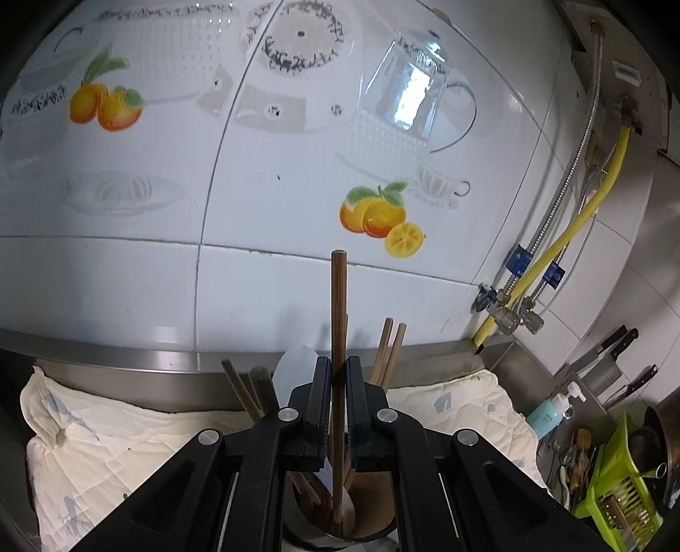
The distance from the camera to the spot at (521, 395) is nineteen inches.
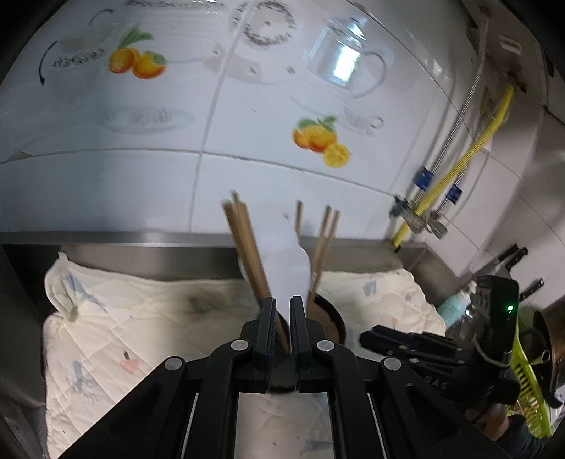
The distance from the camera to the spot at (365, 224) is sixteen inches.
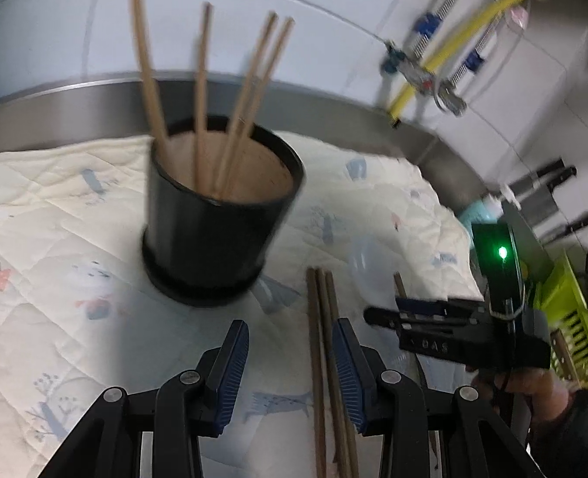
The distance from the camera to the spot at (356, 287) is eleven inches.
